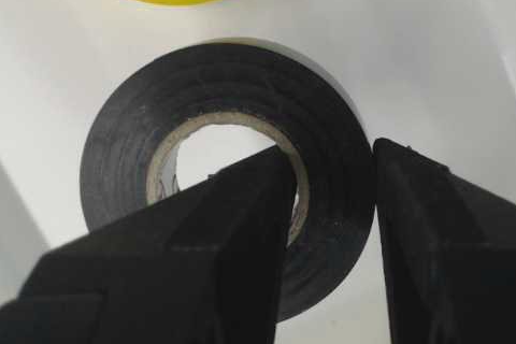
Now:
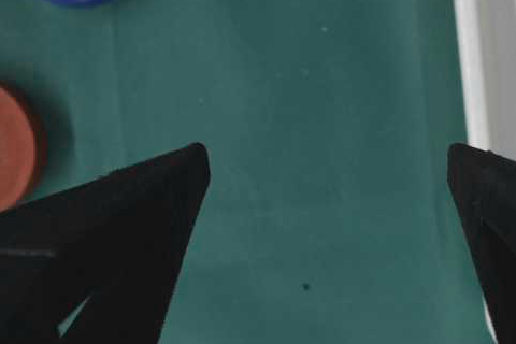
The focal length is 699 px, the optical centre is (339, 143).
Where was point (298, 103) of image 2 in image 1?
out of view
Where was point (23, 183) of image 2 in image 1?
out of view
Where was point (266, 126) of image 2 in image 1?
out of view
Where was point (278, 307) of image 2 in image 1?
out of view
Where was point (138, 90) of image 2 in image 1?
out of view
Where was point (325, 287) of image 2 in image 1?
out of view
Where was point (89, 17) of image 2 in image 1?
out of view
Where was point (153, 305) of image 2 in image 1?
on the gripper
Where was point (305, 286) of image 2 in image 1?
out of view
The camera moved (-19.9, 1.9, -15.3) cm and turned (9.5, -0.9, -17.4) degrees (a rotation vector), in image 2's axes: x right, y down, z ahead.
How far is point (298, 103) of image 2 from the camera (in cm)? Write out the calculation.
Match in image 1: out of view, so can't triangulate
Estimated depth ≈ 35.9 cm
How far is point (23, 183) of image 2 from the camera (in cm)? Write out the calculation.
Match in image 1: out of view, so can't triangulate
Estimated depth ≈ 33.7 cm
